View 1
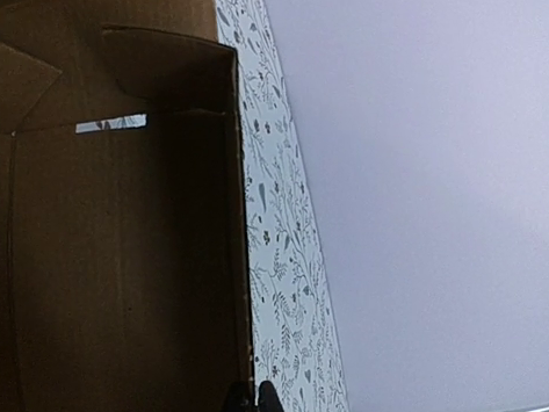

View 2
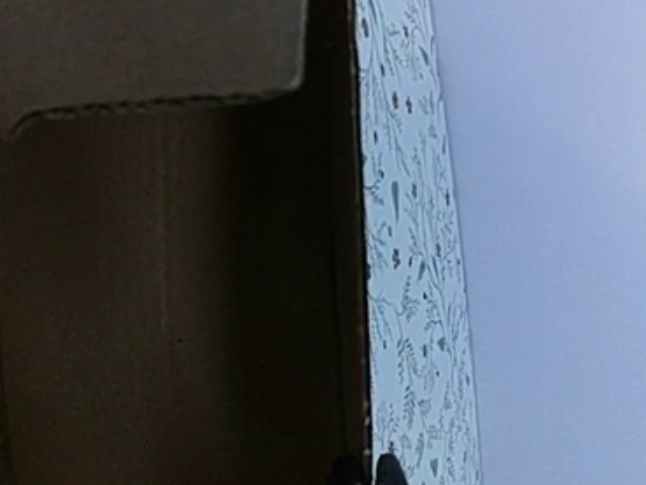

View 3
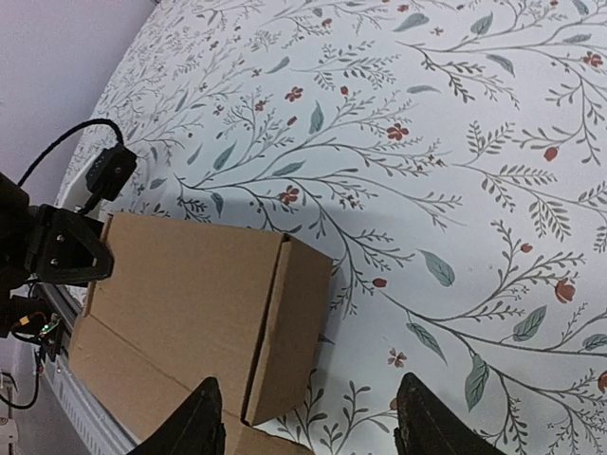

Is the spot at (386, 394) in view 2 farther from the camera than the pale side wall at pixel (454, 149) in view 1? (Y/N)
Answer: N
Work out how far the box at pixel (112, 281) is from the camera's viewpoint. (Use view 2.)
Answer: 141 mm
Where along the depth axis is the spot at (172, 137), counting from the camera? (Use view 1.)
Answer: 137 mm
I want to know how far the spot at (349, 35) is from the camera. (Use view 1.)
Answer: 558 mm
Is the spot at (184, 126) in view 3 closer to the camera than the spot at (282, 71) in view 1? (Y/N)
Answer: Y
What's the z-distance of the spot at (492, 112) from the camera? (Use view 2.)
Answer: 617 mm
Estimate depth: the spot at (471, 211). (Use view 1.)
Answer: 583 mm
